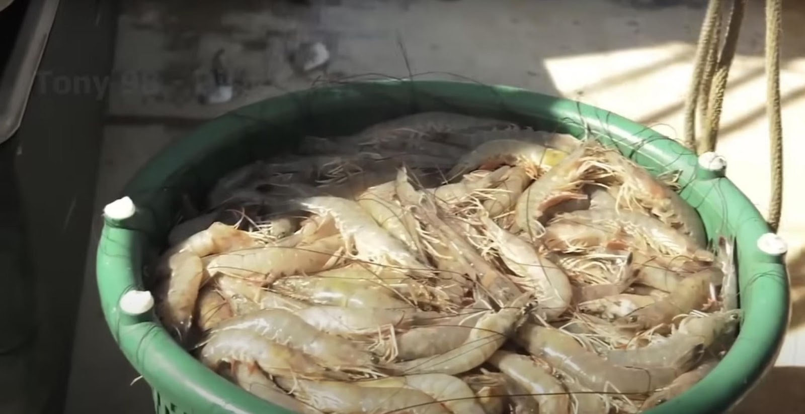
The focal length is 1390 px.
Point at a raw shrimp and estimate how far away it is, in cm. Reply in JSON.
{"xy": [345, 316], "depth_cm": 93.1}
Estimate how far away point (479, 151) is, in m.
1.09
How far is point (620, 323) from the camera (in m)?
0.97
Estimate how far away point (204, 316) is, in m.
0.96
